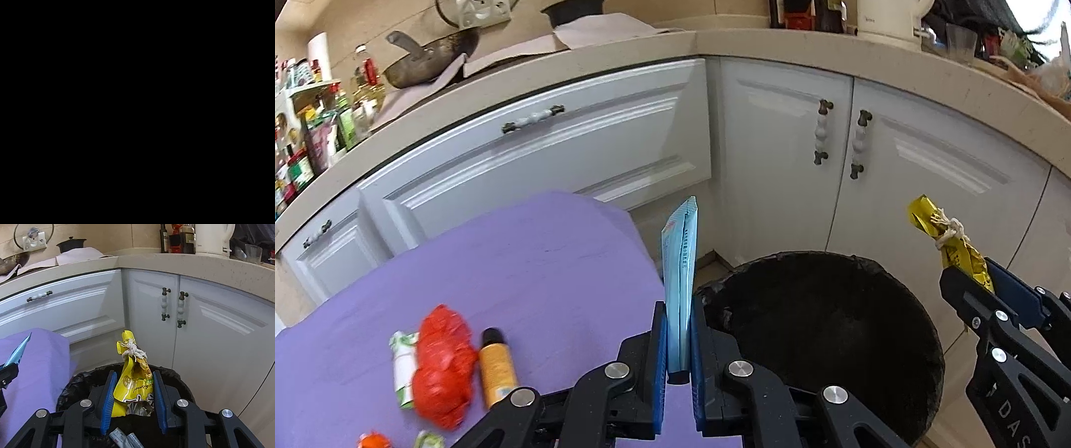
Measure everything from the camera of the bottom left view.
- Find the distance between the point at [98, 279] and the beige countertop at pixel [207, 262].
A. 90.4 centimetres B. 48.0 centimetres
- B.
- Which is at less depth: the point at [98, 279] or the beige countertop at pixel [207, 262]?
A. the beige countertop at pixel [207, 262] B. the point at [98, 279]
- A.
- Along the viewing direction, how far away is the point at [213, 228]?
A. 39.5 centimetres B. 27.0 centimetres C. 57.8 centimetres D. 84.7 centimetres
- A.
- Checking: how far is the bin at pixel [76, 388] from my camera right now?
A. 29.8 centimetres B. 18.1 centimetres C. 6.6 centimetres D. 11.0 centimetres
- A.
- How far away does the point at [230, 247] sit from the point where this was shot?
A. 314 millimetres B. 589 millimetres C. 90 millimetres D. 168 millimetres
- B.
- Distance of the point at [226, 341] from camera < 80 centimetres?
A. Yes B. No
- A.
